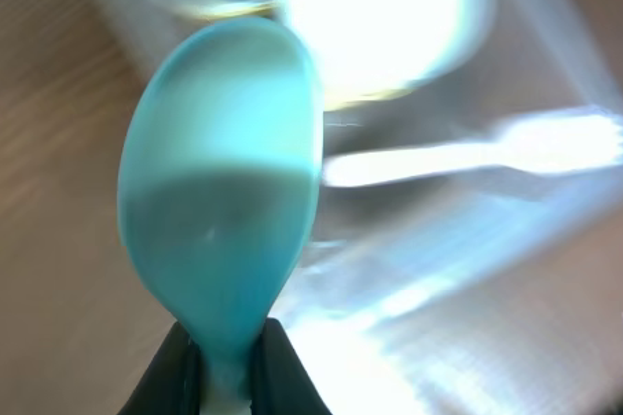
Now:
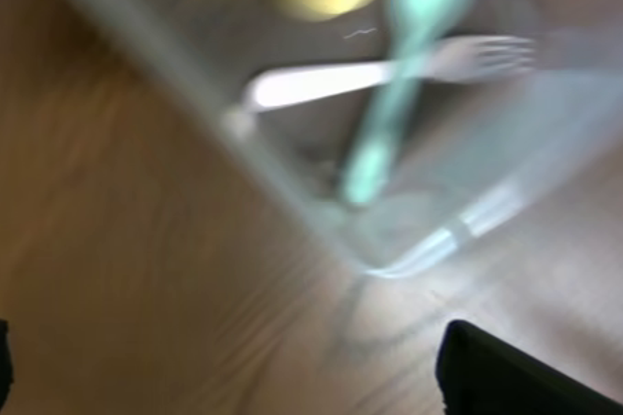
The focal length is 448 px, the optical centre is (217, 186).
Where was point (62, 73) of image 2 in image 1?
[68, 73]
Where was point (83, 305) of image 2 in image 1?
[20, 289]
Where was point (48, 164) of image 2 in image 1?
[30, 148]
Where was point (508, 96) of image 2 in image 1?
[433, 191]
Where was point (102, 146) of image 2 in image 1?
[85, 145]
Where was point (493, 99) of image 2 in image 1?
[421, 190]
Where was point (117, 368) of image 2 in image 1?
[35, 360]
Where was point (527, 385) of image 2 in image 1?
on the gripper
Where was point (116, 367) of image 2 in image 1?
[34, 358]
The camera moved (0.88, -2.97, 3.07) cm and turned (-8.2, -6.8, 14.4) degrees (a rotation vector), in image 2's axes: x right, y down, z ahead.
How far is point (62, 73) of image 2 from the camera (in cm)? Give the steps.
Match in image 1: (68, 73)
Lens distortion: small
Without the rotation = (68, 73) rotated by (8.2, 6.8, -14.4) degrees = (89, 43)
Shift in y = 43 - 73 = -30 px
Pixels from centre = 43 - 186 = -143 px
Depth = (focal length * move down - pixels from centre * move ahead) / shift = (448 * (-2.97) - (-143) * 3.07) / (-30) = (-1330.56 - (-439.01)) / (-30) = -891.55 / (-30) = 29.7 cm
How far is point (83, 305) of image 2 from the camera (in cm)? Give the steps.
Match in image 1: (20, 289)
Lens distortion: small
Without the rotation = (20, 289) rotated by (8.2, 6.8, -14.4) degrees = (106, 257)
Shift in y = 257 - 305 = -48 px
Pixels from centre = 257 - 186 = 71 px
Depth = (focal length * move down - pixels from centre * move ahead) / shift = (448 * (-2.97) - 71 * 3.07) / (-48) = (-1330.56 - 217.97) / (-48) = -1548.53 / (-48) = 32.3 cm
